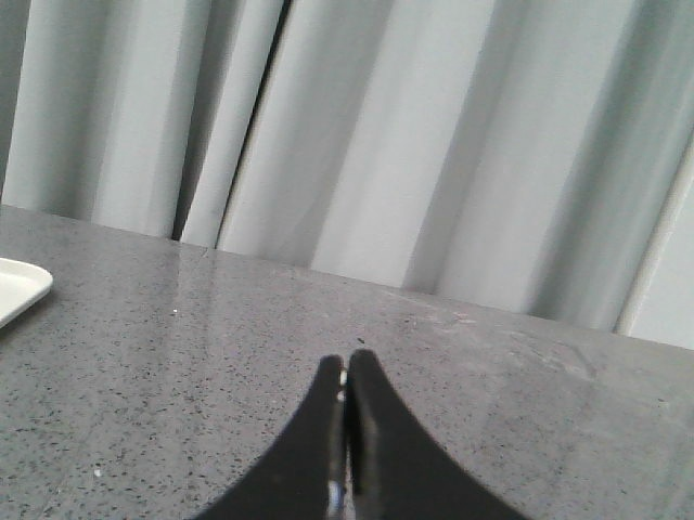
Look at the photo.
tool tip to the plate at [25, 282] along axis:
28 centimeters
lateral correction for the plate:
left
